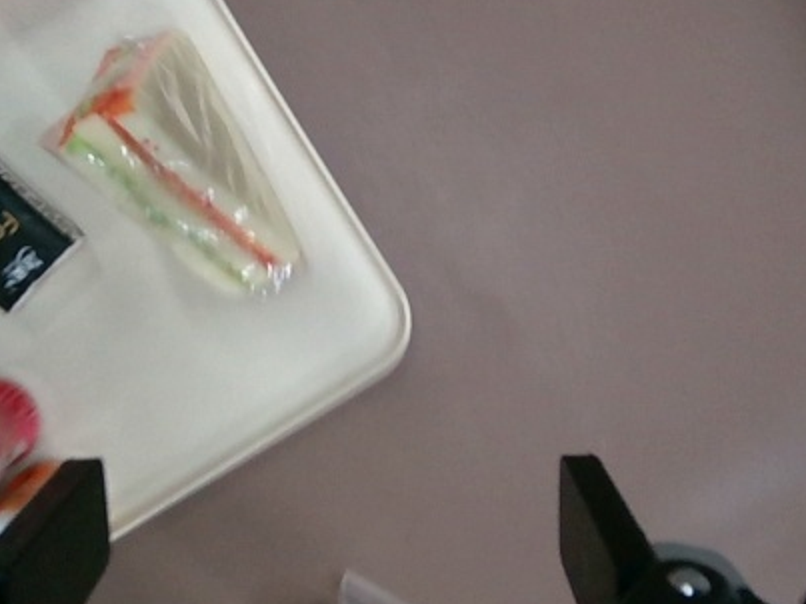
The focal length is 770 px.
[INFO] tray position in the image: (151, 365)
[INFO] sandwich position in the image: (175, 193)
